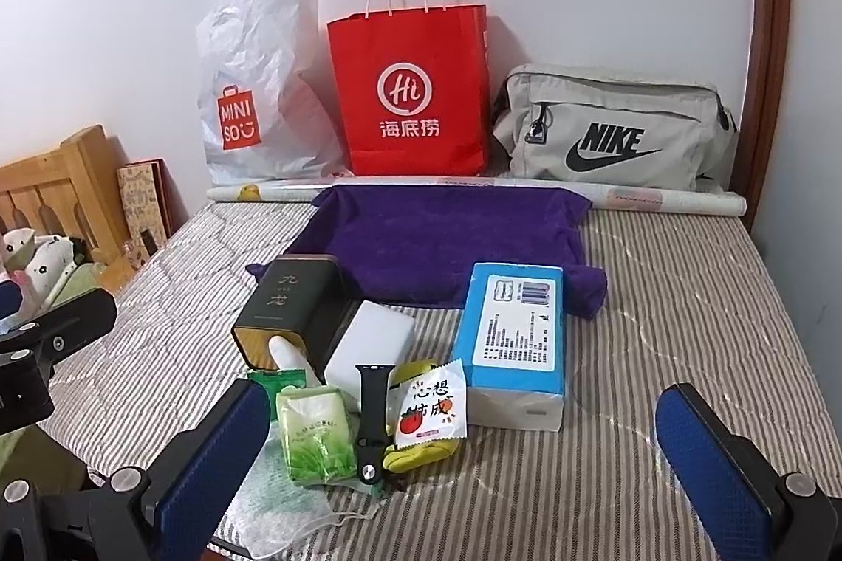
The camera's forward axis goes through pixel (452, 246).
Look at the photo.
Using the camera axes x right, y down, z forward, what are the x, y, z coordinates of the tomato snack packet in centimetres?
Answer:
(-2.6, 11.5, 32.3)
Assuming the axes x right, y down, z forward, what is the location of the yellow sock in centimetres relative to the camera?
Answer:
(-3.6, 14.4, 30.2)
